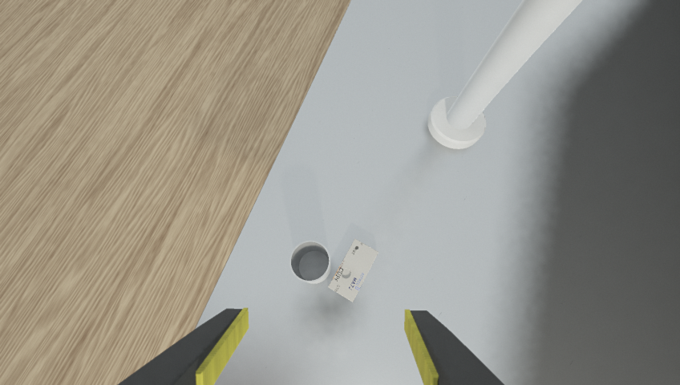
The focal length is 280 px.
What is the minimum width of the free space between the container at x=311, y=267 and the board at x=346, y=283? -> 0.8 centimetres
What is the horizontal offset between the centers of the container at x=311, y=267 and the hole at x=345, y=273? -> 4.4 centimetres
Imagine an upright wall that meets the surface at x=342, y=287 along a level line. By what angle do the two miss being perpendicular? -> 0 degrees
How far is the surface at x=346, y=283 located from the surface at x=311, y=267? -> 5.5 centimetres
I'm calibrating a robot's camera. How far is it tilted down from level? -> 71 degrees
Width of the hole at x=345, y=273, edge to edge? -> 1.3 centimetres
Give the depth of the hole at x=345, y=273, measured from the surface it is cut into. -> 0.3 centimetres
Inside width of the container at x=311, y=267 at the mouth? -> 4.3 centimetres
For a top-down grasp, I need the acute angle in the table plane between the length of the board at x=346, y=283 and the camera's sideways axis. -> 60 degrees
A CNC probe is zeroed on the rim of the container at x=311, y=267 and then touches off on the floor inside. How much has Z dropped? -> 7.7 centimetres
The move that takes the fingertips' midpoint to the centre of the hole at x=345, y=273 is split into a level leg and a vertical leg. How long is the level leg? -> 3.9 centimetres
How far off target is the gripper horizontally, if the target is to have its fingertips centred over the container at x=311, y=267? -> 5.0 centimetres
